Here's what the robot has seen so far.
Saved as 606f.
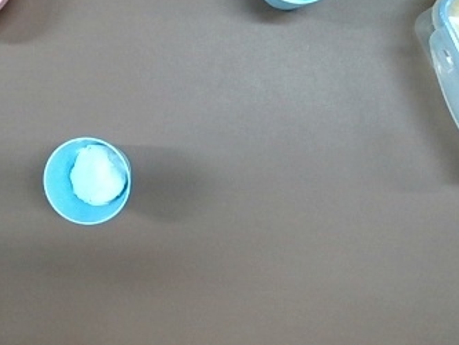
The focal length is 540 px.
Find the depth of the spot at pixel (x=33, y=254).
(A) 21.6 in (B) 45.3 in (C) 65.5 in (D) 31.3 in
(A)
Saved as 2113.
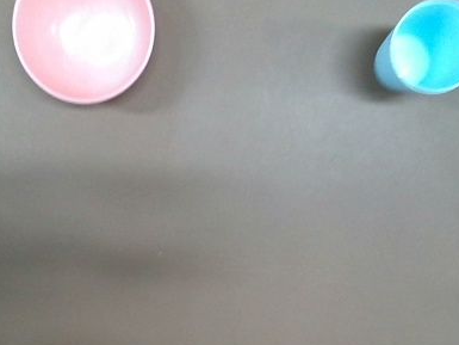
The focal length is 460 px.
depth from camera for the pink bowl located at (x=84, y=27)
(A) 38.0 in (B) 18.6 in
(B)
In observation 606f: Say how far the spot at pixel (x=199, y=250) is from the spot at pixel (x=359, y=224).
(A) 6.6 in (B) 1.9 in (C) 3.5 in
(A)
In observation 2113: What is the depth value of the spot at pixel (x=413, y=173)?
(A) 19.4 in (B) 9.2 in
(A)
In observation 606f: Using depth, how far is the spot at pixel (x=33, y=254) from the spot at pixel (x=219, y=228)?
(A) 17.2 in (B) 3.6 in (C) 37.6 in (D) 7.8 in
(D)
